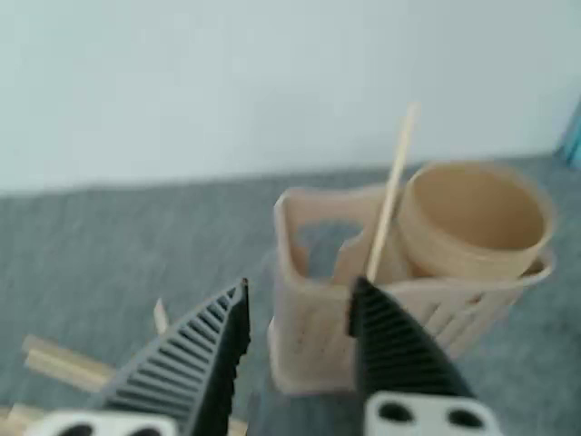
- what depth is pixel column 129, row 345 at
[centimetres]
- about 31.2 centimetres
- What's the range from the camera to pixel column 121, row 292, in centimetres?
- about 33.9 centimetres
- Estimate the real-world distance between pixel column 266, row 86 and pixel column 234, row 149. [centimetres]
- about 8.1 centimetres
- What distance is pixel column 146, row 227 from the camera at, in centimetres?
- about 38.0 centimetres
